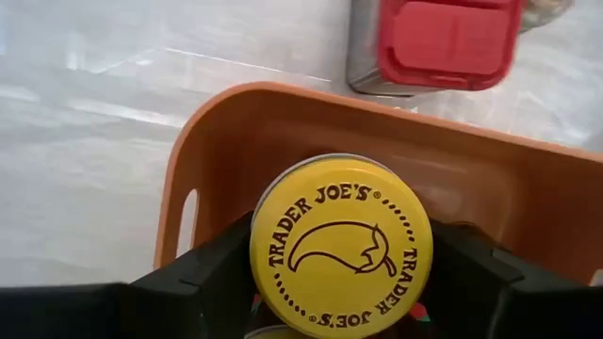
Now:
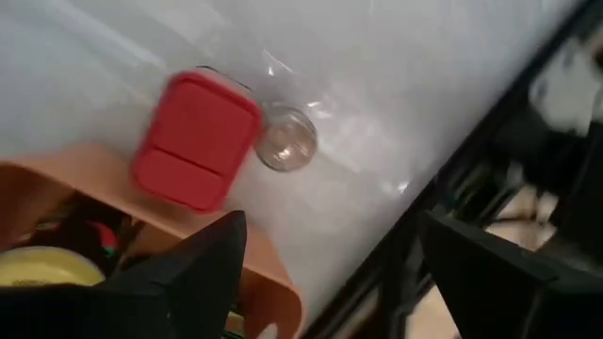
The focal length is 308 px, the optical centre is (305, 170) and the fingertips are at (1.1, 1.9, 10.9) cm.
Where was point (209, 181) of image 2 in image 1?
[490, 24]
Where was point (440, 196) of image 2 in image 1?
out of view
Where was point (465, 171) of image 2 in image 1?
out of view
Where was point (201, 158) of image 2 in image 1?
out of view
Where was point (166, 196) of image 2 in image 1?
[437, 71]
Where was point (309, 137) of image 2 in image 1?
out of view
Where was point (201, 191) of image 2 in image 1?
[481, 46]
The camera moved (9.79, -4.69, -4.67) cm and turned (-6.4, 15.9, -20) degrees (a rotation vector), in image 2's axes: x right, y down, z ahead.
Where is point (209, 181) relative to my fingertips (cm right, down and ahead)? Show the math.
Same point in image 1: (490, 24)
Lens distortion: small
With the camera's turn undone = (490, 24) rotated by (6.4, -15.9, 20) degrees = (434, 57)
Parallax in x = 434 - 209 = 225 px
Pixels from centre = 434 - 305 = 129 px
Depth = (focal length * move right - pixels from centre * move ahead) / parallax = (308 * 9.79 - 129 * (-4.67)) / 225 = (3015.32 - (-602.43)) / 225 = 3617.75 / 225 = 16.1 cm
Right of the camera = (x - centre x) * depth / focal length = (209 - 305) * 16.1 / 308 = -5.0 cm
Down from the camera = (y - centre y) * depth / focal length = (181 - 170) * 16.1 / 308 = 0.6 cm
Offset = (right, down, depth) - fingertips = (-5.0, 0.6, 16.1) - (1.1, 1.9, 10.9) = (-6.1, -1.3, 5.2) cm
Would closing now pinch that exact spot? no
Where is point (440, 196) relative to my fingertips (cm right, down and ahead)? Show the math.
Same point in image 1: out of view, so can't triangulate
Depth: about 27.1 cm
Right of the camera = (x - centre x) * depth / focal length = (440 - 305) * 27.1 / 308 = 11.9 cm
Down from the camera = (y - centre y) * depth / focal length = (196 - 170) * 27.1 / 308 = 2.3 cm
Offset = (right, down, depth) - fingertips = (11.9, 2.3, 27.1) - (1.1, 1.9, 10.9) = (10.8, 0.4, 16.2) cm
Would closing now pinch that exact spot? no
